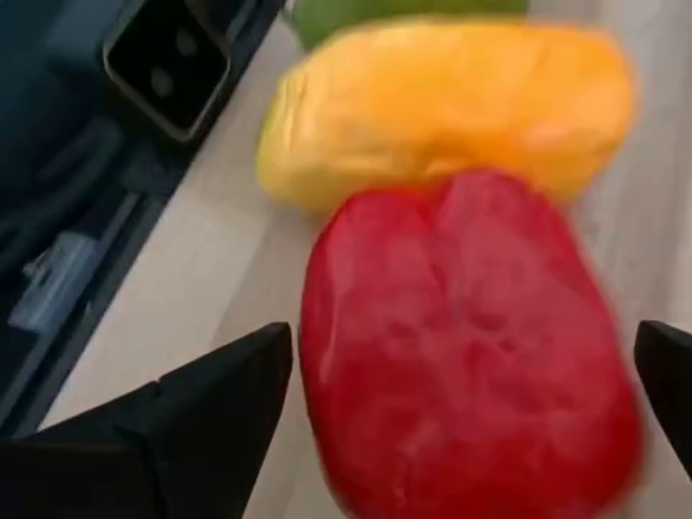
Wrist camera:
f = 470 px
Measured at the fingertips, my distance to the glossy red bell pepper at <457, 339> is 0.8 inches.
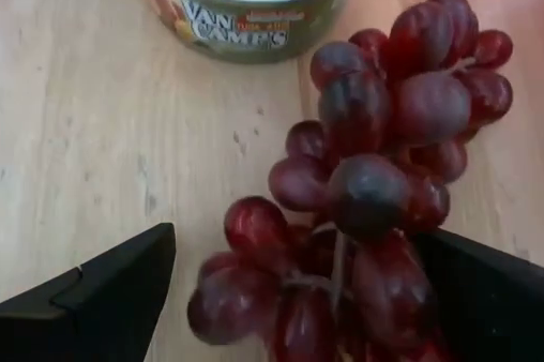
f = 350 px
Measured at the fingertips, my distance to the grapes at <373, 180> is 1.7 inches.
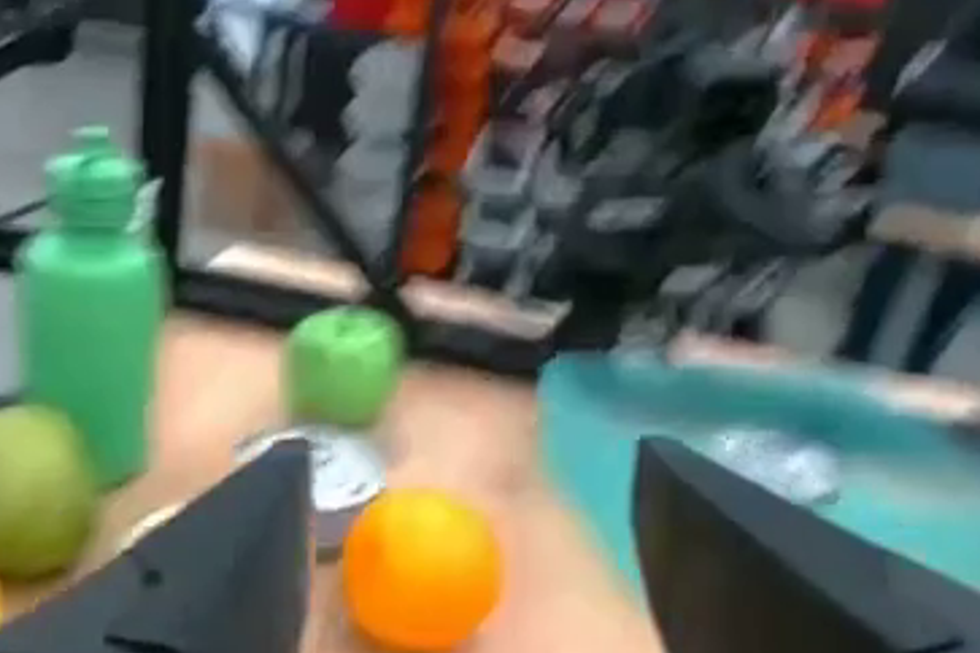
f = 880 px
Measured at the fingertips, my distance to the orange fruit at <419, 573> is 11.5 inches.
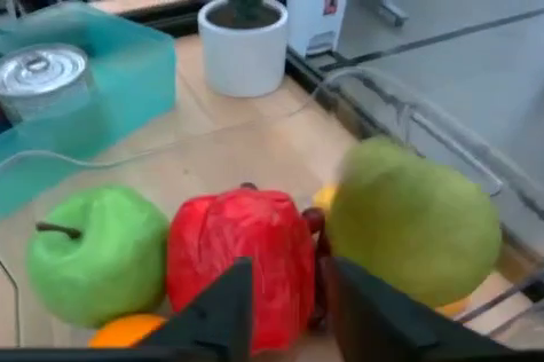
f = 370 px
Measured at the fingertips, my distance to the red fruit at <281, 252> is 2.7 inches.
